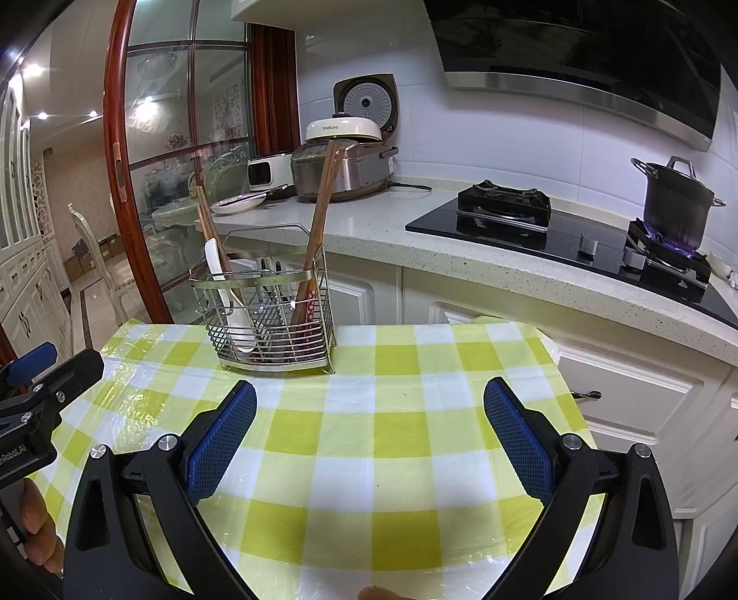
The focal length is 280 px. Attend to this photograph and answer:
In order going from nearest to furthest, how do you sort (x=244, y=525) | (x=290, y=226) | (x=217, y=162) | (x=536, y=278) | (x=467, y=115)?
(x=244, y=525) → (x=536, y=278) → (x=290, y=226) → (x=467, y=115) → (x=217, y=162)

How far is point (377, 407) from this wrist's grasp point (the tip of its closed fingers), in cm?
19.1

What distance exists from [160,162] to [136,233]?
0.281 metres

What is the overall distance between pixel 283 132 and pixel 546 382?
4.485 ft

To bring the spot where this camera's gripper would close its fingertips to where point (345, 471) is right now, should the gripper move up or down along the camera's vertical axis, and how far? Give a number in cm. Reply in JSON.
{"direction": "down", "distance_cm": 12.1}

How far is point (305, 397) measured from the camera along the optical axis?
1.043 feet

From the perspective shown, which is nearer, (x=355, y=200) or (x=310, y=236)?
(x=310, y=236)

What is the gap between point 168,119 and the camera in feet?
2.275

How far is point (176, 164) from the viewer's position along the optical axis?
81.1 cm

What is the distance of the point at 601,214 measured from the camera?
646 millimetres

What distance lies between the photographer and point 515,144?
0.724m

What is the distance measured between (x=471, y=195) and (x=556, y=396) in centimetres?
45.0

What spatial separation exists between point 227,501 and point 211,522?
0.098 feet

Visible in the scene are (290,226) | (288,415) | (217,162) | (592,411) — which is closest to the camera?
(288,415)

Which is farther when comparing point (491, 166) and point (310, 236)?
point (491, 166)

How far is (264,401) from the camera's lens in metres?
0.311

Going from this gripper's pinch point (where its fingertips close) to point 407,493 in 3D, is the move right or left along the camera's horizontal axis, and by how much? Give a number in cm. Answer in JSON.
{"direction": "right", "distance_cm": 3.1}

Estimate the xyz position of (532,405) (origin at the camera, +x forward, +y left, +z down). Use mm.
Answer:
(283, -190, 119)

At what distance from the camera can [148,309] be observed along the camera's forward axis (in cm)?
85.9

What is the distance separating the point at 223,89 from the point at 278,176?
0.582m

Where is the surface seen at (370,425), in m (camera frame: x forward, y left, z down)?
(0.283, 0.001, 0.127)

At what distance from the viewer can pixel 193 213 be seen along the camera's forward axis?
0.956 m

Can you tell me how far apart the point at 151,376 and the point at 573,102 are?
1.219 meters

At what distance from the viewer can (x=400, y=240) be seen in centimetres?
47.3

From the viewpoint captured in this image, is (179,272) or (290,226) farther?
(179,272)

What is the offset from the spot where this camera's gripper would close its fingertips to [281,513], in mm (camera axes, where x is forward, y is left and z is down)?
(66, 82, 150)

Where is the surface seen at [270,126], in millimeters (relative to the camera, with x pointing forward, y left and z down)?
(1079, 471, -833)
